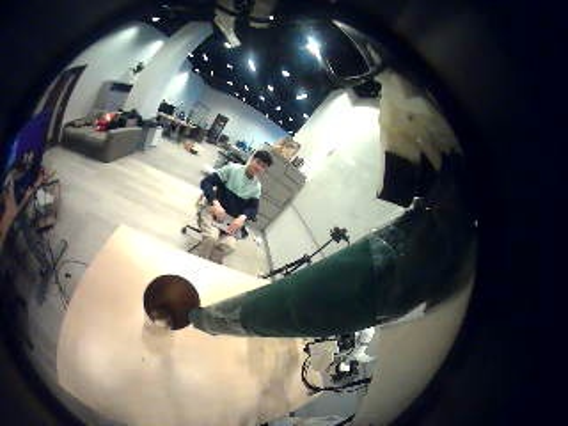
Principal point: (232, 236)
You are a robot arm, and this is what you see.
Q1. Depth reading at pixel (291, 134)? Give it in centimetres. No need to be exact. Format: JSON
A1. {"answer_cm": 556}

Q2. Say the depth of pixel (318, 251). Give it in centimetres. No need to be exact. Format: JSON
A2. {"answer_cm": 101}

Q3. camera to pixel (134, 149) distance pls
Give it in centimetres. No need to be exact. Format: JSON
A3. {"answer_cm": 211}

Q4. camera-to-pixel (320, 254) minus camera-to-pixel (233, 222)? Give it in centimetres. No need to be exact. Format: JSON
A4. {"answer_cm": 18}

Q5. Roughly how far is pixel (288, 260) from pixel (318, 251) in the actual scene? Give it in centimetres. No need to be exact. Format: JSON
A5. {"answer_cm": 77}

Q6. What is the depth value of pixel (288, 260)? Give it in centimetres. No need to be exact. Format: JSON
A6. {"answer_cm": 175}

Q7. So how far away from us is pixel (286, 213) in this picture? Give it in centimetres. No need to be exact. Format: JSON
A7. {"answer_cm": 221}

